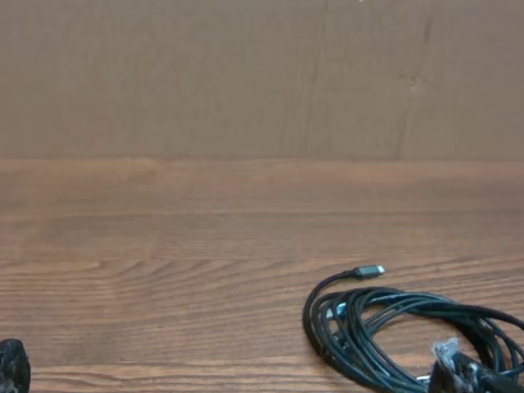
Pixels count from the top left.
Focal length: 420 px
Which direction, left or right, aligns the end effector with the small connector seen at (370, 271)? right
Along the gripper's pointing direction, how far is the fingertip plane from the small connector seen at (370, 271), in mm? 249
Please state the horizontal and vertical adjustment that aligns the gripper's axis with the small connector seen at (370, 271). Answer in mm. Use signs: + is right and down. (125, 137)
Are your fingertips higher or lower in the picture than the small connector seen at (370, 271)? lower
